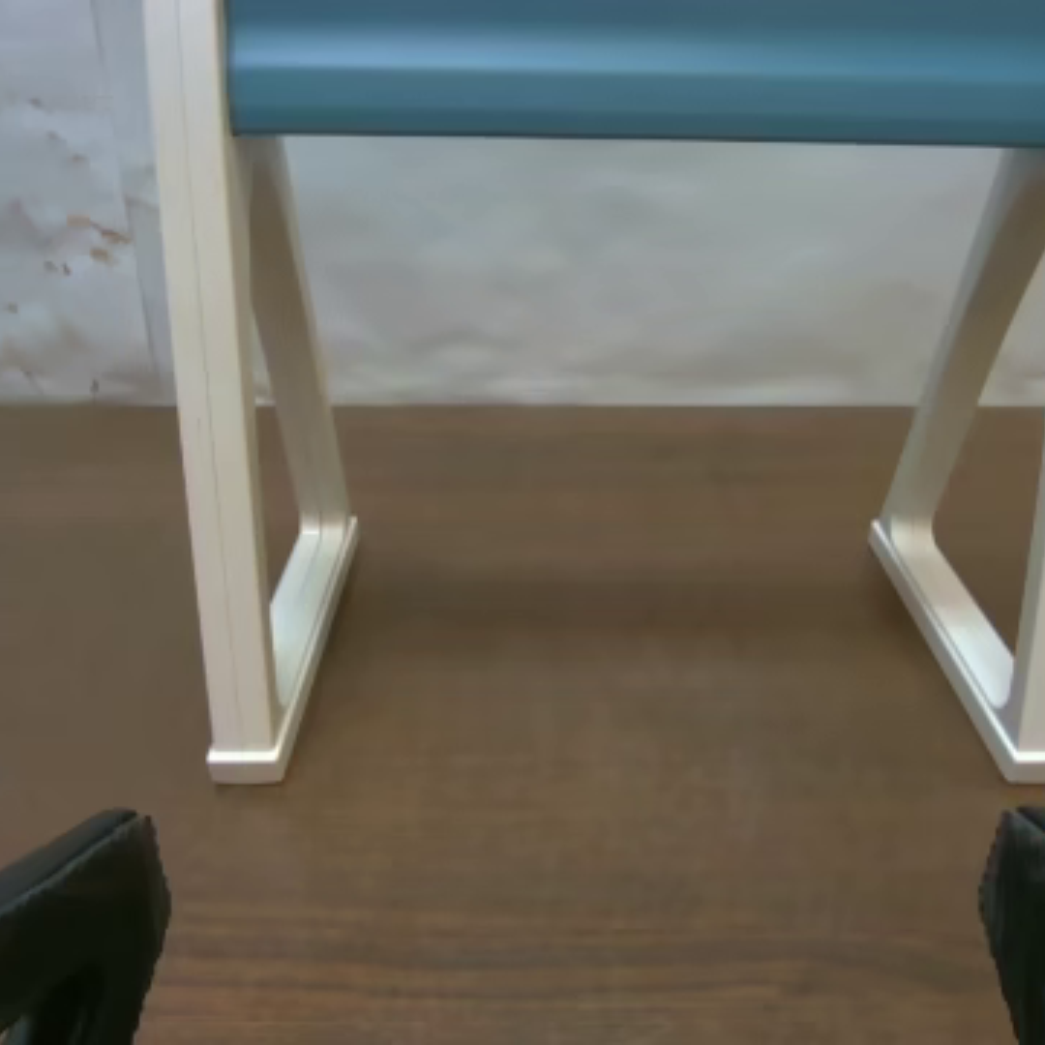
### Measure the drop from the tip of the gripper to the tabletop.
170 mm

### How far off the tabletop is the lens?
247 mm

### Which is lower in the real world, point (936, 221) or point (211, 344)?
point (936, 221)

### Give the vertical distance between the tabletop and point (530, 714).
0 mm

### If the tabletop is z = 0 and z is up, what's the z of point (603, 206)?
123 mm

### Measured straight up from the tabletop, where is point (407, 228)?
110 mm

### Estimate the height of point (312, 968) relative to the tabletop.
0 mm

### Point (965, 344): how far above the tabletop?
120 mm

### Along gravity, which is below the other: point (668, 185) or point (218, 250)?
point (668, 185)

